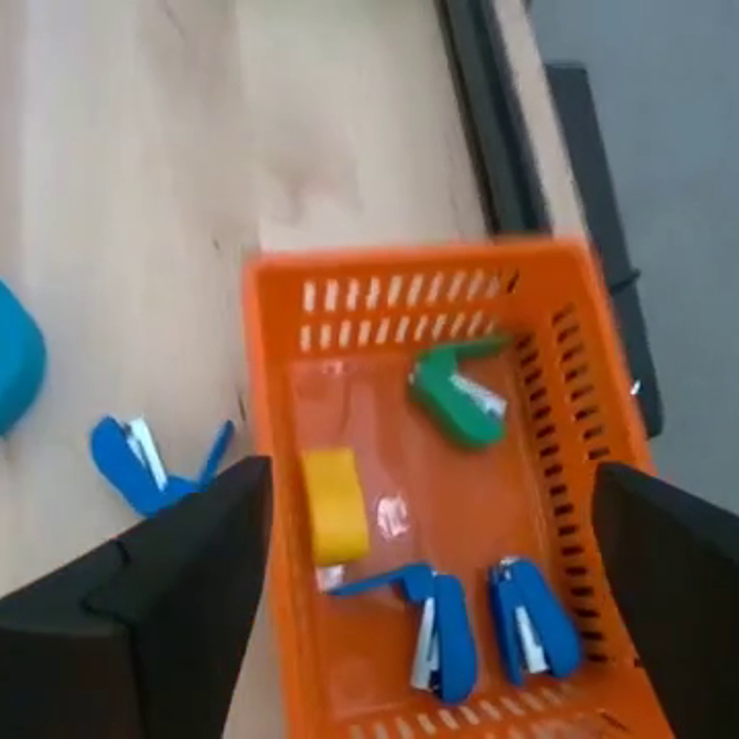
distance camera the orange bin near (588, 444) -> 0.218 m
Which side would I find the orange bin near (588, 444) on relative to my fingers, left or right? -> Right
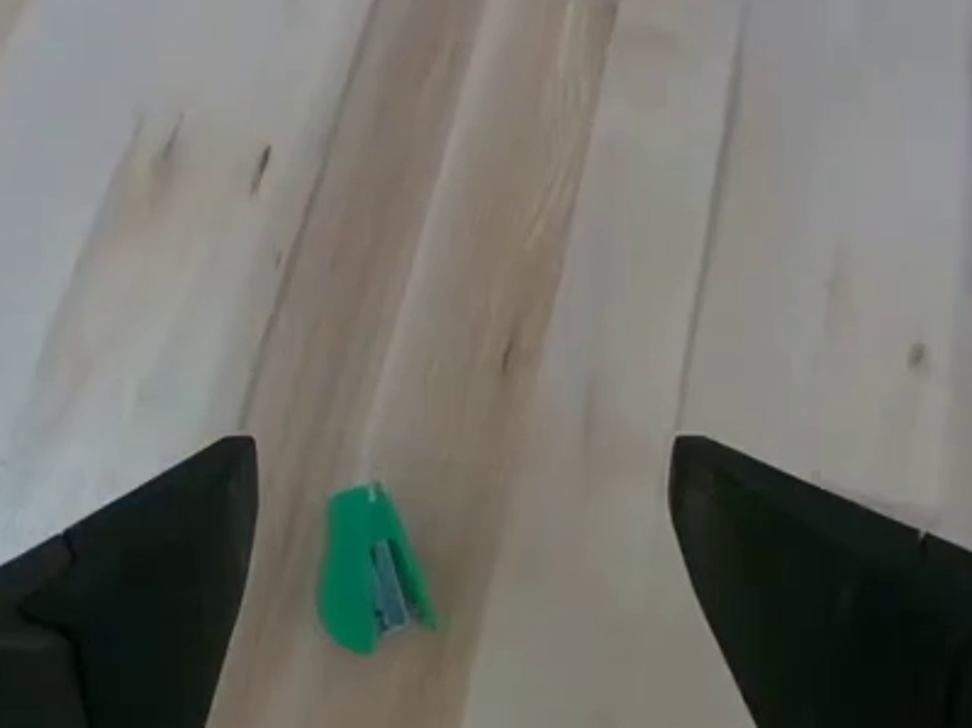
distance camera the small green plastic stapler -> 0.191 m
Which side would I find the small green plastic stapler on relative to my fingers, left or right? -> Left
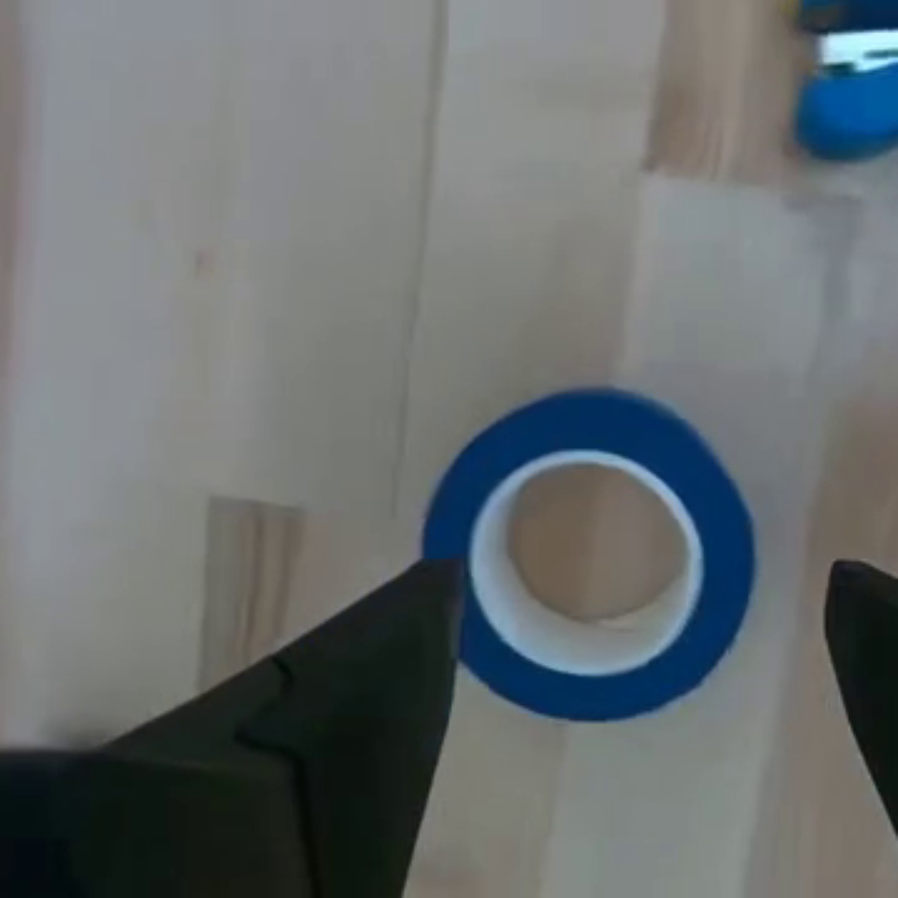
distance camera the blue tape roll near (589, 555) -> 0.172 m
